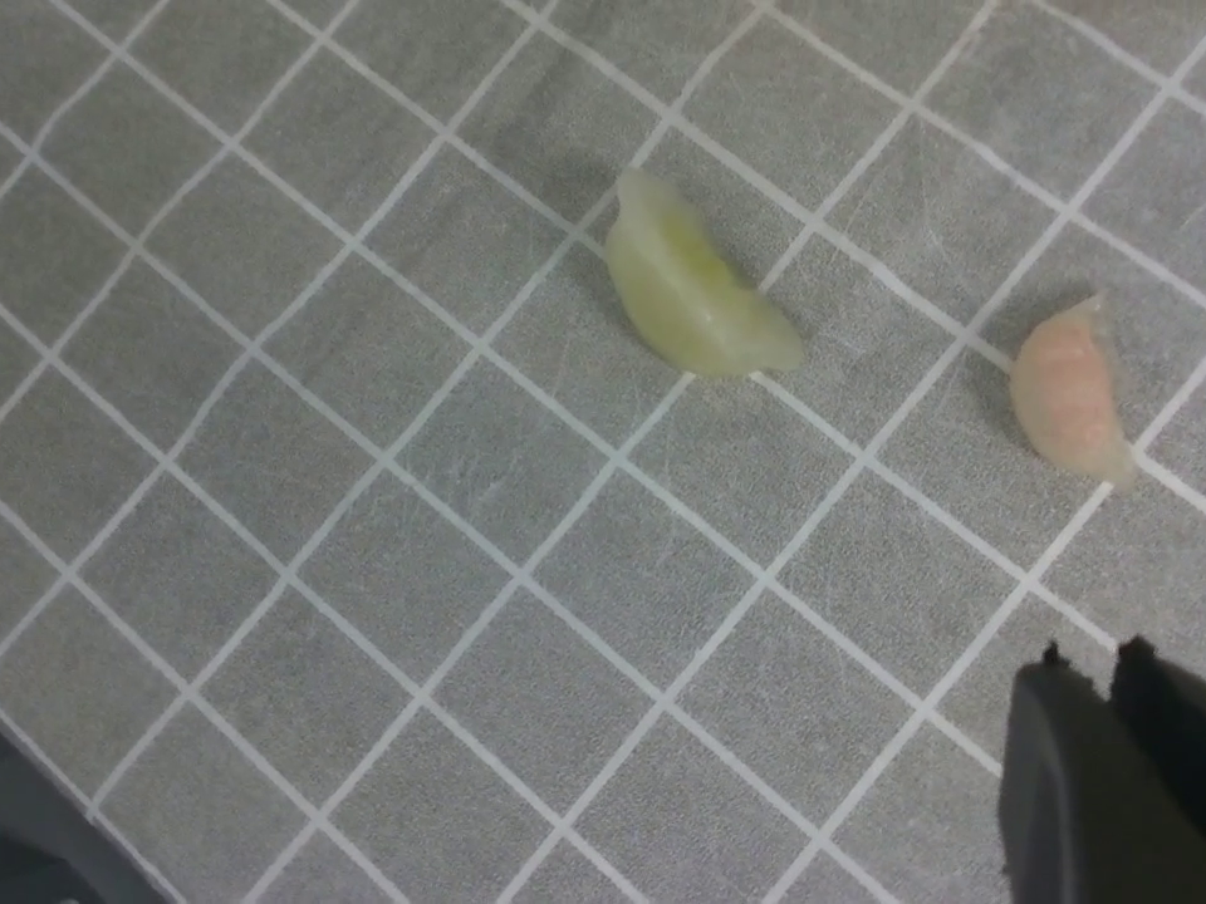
length of the pinkish dumpling at (1065, 396) (centimetres): 3.8
distance the greenish dumpling at (695, 301) to the grey tablecloth at (318, 441) (centimetres): 10.9
shallower of the pinkish dumpling at (1065, 396) and the grey tablecloth at (318, 441): pinkish dumpling
